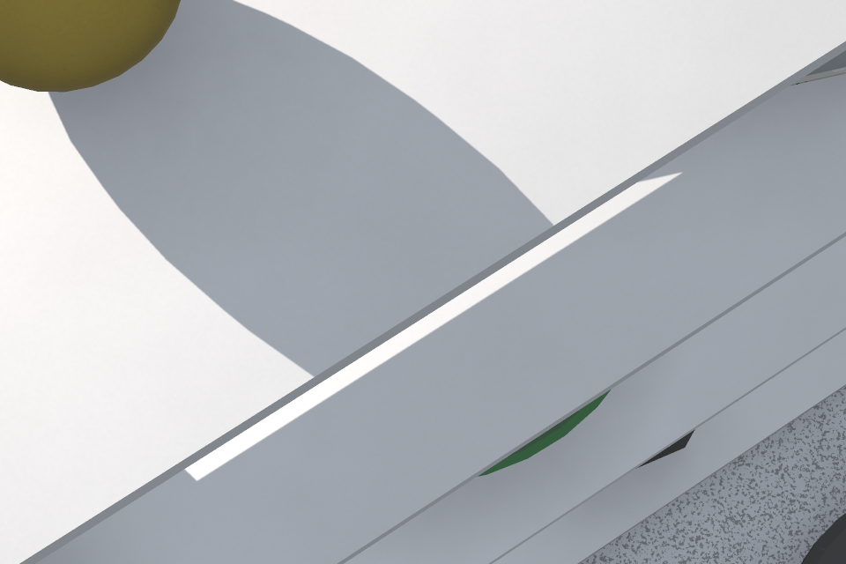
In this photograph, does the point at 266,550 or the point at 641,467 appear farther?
the point at 641,467

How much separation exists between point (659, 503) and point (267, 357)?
55.7 cm

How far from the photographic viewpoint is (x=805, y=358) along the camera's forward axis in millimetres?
891

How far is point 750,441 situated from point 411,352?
0.391 metres

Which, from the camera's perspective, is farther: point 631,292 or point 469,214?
point 631,292

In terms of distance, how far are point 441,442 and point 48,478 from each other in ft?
0.645

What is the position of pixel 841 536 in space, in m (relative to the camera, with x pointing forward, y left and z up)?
(0.854, -0.183, -0.111)

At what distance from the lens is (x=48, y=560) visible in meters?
0.506

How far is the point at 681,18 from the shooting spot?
35.6 centimetres

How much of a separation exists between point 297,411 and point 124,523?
54mm

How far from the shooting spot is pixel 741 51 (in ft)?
1.162

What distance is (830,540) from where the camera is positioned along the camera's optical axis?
855 millimetres

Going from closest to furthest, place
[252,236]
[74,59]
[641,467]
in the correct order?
1. [74,59]
2. [252,236]
3. [641,467]

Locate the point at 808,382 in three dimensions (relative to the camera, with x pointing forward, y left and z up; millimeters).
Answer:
(888, -176, -46)

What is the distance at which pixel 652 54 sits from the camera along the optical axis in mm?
354

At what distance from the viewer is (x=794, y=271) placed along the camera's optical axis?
716mm

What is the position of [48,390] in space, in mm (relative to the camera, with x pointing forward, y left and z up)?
(336, 65, -19)

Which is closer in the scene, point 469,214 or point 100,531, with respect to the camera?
point 469,214

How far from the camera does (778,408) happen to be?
2.901 ft

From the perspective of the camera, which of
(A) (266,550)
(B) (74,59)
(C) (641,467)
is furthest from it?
(C) (641,467)

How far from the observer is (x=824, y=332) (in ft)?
2.327

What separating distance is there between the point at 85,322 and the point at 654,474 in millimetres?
566
